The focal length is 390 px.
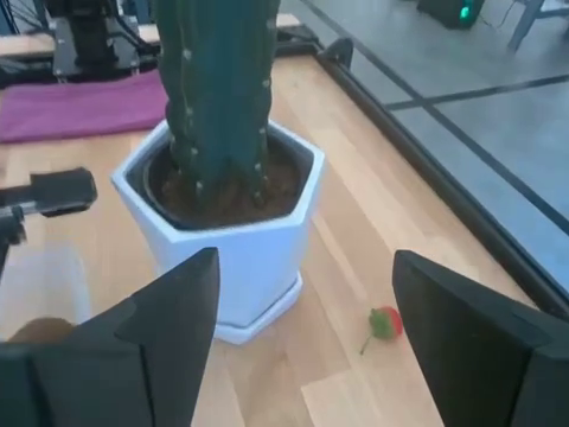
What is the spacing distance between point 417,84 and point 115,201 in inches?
92.30

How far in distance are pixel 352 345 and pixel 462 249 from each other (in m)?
0.164

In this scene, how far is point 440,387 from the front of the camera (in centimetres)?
8.6

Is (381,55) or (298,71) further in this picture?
(381,55)

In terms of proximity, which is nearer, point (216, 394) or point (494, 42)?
point (216, 394)

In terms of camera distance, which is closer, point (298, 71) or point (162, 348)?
point (162, 348)

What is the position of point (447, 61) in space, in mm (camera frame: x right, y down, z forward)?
(1113, -1042, 2659)

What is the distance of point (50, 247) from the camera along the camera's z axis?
0.367m

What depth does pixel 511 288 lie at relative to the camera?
1.193 ft

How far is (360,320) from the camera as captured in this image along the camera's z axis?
0.335m

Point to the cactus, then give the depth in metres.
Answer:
(217,82), 0.190 metres

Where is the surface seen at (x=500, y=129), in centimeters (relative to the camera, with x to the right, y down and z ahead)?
(115.0, -44.5, 207.6)

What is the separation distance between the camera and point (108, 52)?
560 millimetres

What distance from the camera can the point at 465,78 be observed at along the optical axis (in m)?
2.484

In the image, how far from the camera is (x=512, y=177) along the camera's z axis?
1.794 m

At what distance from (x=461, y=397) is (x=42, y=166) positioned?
48.9 cm

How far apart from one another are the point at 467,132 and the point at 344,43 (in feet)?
5.324

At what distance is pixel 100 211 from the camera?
404 millimetres
